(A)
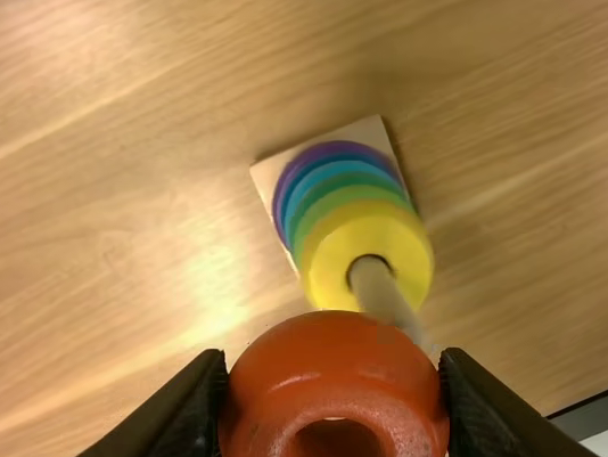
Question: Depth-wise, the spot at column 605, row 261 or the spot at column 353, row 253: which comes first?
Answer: spot at column 353, row 253

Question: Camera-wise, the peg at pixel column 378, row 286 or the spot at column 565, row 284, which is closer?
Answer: peg at pixel column 378, row 286

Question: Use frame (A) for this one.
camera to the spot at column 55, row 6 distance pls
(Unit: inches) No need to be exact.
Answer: 10

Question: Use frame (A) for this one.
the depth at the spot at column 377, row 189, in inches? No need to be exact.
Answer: 7

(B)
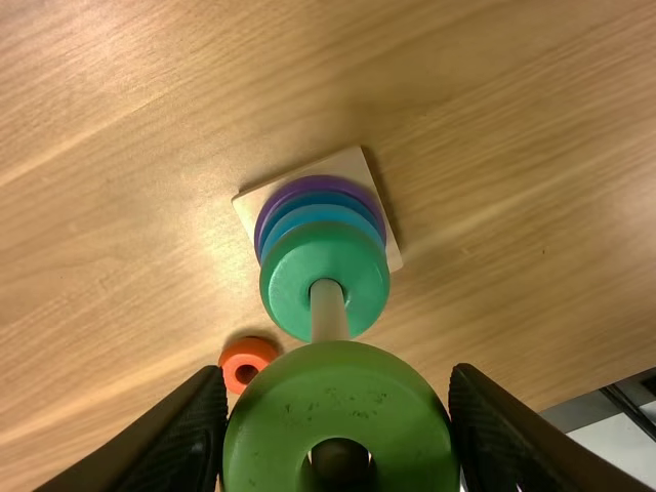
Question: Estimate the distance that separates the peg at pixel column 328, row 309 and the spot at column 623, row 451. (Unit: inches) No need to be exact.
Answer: 15

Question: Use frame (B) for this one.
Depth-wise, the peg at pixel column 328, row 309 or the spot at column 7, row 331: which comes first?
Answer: peg at pixel column 328, row 309

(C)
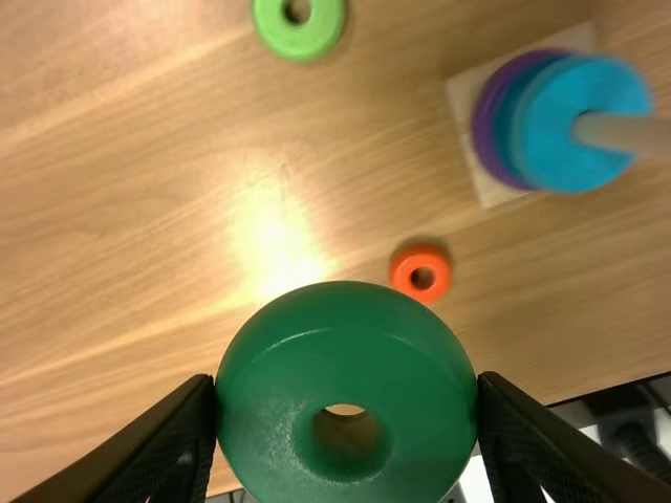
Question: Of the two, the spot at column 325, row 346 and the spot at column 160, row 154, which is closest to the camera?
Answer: spot at column 325, row 346

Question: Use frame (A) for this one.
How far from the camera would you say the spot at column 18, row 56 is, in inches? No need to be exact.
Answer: 10

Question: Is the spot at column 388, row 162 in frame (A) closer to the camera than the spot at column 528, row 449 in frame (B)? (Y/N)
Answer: N

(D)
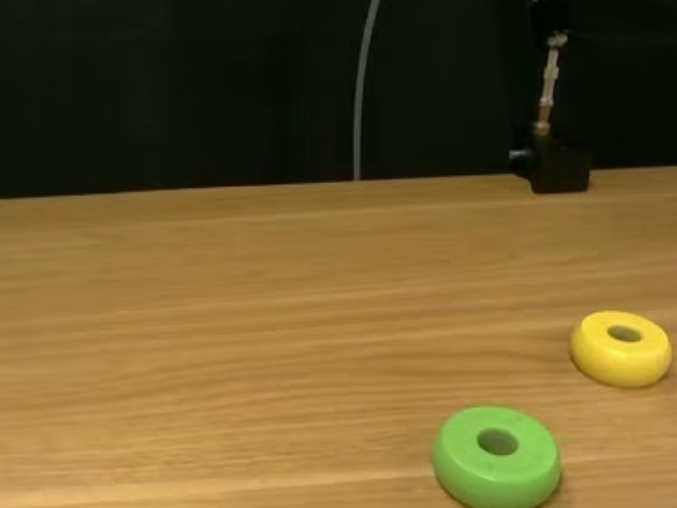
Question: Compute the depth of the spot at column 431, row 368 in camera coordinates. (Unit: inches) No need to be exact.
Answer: 15

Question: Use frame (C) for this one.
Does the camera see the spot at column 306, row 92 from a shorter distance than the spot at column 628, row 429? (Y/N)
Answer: Y

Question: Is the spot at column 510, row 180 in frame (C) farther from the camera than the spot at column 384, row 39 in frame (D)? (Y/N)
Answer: N

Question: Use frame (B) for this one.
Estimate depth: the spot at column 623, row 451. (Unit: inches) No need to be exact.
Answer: 14

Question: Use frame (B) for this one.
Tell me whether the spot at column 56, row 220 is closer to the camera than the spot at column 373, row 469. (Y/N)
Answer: N

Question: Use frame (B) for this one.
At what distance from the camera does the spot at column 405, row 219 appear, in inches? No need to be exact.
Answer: 11

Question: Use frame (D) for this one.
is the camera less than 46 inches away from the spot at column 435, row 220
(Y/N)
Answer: Y

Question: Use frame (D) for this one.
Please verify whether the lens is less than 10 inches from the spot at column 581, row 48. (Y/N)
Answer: N

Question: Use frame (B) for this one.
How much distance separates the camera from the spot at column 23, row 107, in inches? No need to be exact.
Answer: 9

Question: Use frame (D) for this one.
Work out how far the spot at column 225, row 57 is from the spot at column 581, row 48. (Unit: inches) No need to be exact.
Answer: 13

